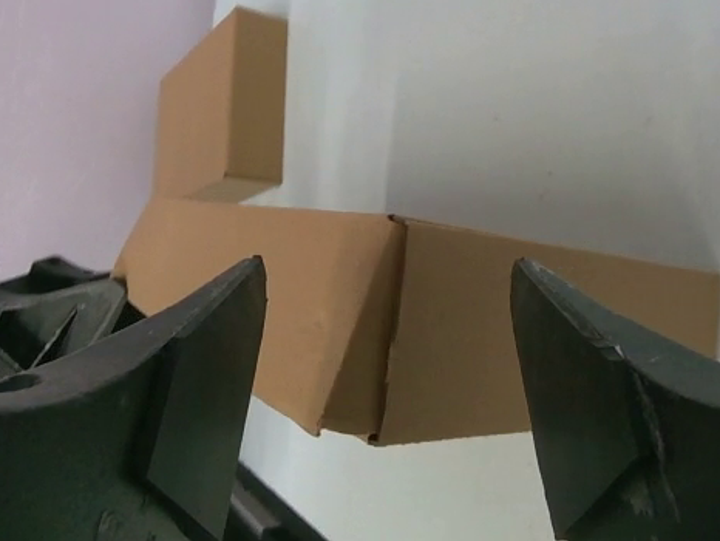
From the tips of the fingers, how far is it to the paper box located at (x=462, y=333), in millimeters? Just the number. 47
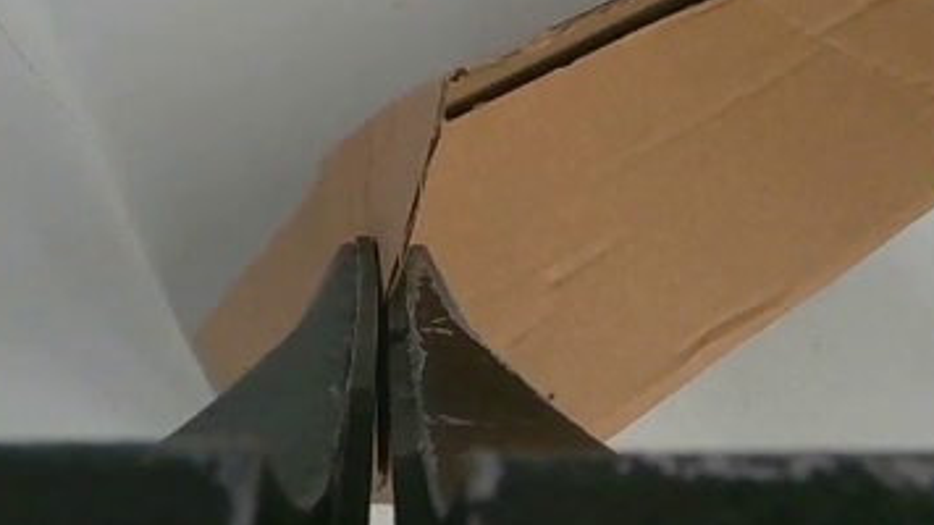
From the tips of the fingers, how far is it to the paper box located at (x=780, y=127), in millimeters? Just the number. 109
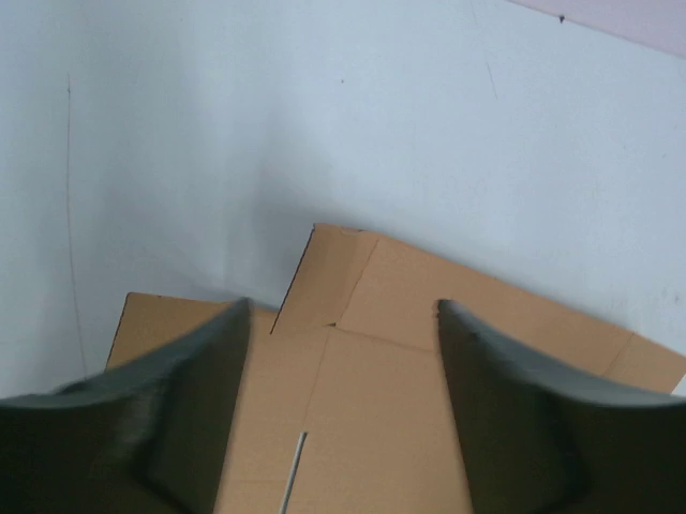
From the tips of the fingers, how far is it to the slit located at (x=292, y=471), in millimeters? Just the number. 135
